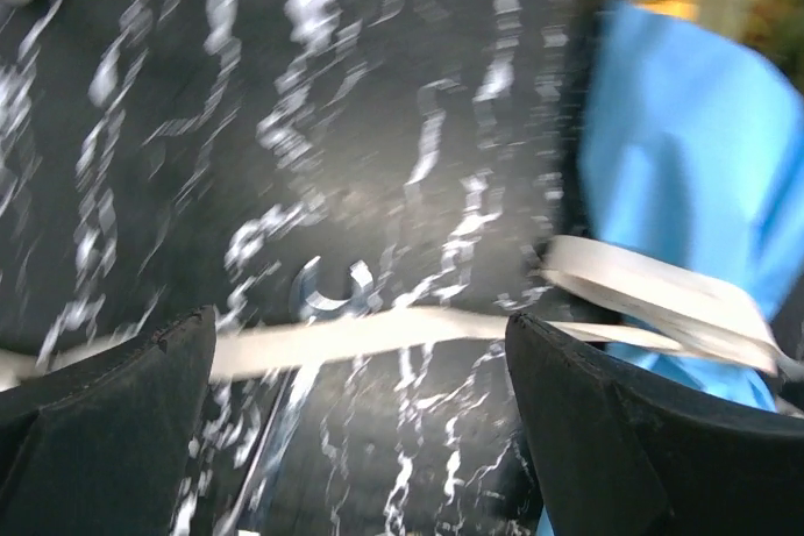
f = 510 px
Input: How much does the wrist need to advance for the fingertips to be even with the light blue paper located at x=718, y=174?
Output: That'd be 12.6cm.
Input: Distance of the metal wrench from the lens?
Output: I'd estimate 31.6cm.
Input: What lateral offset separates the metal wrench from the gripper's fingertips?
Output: Best guess: 3.0cm left.
